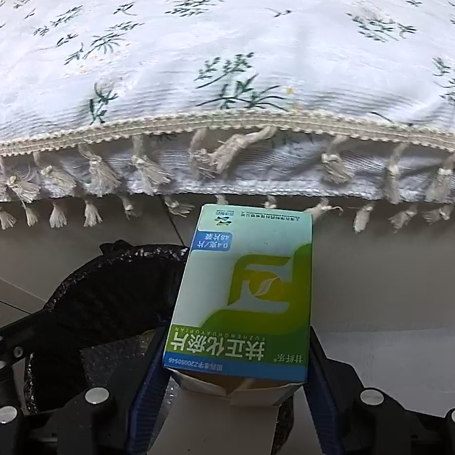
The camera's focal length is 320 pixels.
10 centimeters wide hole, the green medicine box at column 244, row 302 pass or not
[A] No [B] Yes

B

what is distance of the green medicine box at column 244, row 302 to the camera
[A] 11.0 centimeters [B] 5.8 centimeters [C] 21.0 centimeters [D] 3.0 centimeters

A

